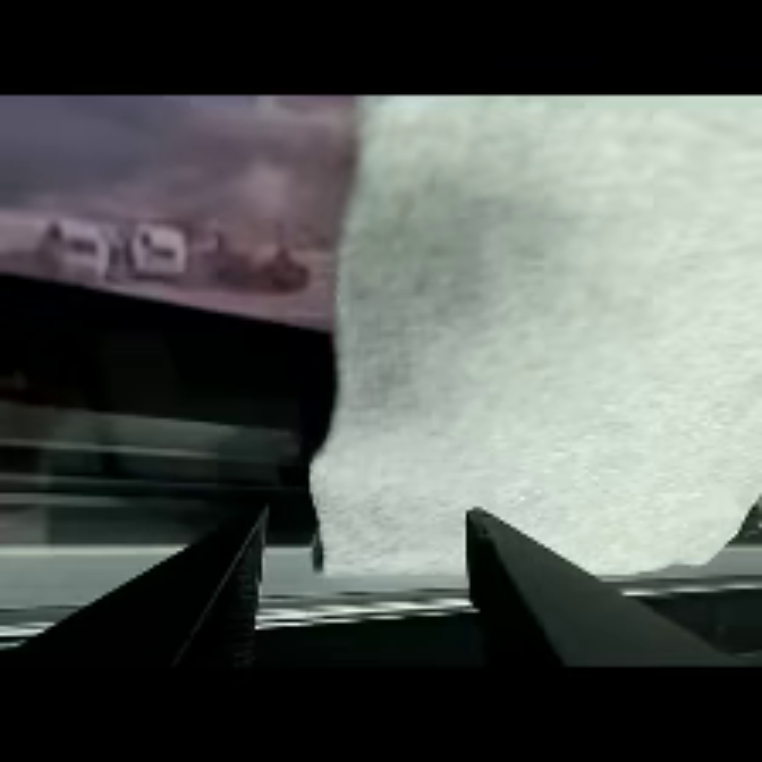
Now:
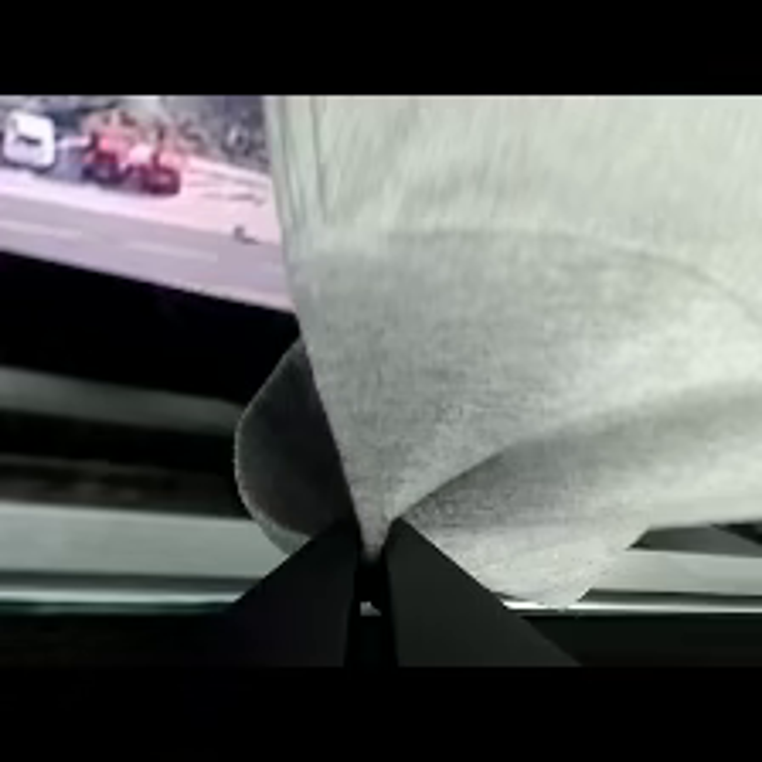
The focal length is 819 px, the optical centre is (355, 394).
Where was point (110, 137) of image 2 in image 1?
moved
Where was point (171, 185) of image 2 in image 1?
moved
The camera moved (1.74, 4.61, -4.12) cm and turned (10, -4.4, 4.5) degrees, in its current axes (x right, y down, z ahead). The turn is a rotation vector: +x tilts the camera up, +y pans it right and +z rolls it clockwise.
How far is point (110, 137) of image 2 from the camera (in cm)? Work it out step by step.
Same point in image 1: it moved, so can't triangulate
Estimated depth ~ 18.9 cm
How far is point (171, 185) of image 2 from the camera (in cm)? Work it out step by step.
Same point in image 1: it moved, so can't triangulate
Estimated depth ~ 20.0 cm
